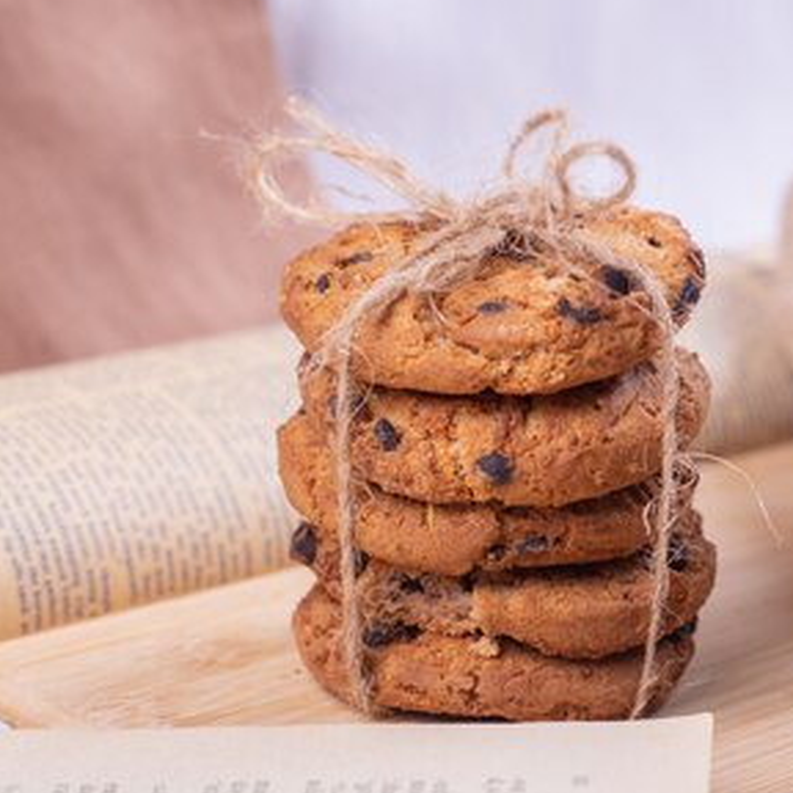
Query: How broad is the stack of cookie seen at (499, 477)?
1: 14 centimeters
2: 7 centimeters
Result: 2
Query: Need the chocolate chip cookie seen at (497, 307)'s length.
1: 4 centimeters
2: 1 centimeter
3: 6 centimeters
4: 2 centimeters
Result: 3
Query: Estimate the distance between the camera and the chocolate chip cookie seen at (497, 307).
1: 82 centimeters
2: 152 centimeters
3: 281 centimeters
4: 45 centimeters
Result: 4
